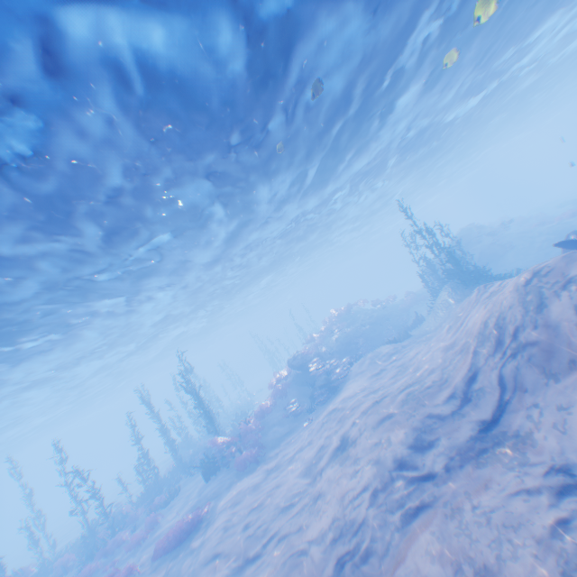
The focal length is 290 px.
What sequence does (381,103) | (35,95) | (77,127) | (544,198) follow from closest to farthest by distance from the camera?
(35,95) → (77,127) → (381,103) → (544,198)

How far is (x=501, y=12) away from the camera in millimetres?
13656

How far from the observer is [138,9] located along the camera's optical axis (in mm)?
6039

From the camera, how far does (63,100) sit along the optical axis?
6.76 metres

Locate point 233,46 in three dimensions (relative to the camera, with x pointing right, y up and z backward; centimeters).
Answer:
(-151, 661, -788)

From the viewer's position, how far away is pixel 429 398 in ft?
29.7

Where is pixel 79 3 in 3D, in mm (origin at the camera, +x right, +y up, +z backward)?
(-3956, 5409, -5469)

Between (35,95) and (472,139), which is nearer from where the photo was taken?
(35,95)

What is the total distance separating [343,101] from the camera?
42.5ft

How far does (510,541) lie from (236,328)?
243 feet

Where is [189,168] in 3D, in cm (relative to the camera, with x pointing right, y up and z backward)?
(-384, 468, -1122)

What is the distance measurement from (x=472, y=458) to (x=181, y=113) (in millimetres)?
12077

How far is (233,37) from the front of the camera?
766cm

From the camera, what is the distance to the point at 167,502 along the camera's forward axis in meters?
18.5

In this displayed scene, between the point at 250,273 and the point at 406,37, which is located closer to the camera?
the point at 406,37

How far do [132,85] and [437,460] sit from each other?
12.0 meters

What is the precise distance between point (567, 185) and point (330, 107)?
7328cm

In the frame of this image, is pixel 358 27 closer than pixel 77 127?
No

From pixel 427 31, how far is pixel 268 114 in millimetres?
7667

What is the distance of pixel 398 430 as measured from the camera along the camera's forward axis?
877cm

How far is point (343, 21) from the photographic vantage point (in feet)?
30.0

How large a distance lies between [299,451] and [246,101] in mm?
14674

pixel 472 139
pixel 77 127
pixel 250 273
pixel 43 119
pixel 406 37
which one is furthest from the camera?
pixel 472 139
